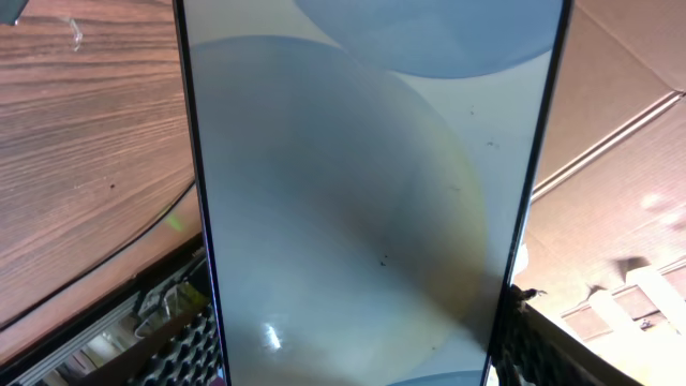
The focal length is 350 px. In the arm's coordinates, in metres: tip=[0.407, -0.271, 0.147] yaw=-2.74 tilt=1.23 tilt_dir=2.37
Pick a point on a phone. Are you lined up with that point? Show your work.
Phone: at (368, 101)
Where the gripper would land if lowered vertically: (340, 316)
Gap right in the image ≈ 0.042 m
Gap up in the image ≈ 0.029 m
Image right, in the arm's axes = (cos(yaw), sin(yaw)) = (cos(-2.74), sin(-2.74)) = (-0.920, -0.391)
Image up, in the arm's axes = (-sin(yaw), cos(yaw)) = (0.391, -0.920)
Move = gap right * image right + gap up * image up = 0.042 * (-0.920, -0.391) + 0.029 * (0.391, -0.920) = (-0.027, -0.043) m
Goal = tip + move = (0.407, -0.271) + (-0.027, -0.043) = (0.380, -0.314) m
Distance to move = sqrt((-0.027)^2 + (-0.043)^2) = 0.051 m
Lined up (within 0.02 m)? 0.051 >= 0.02, so no
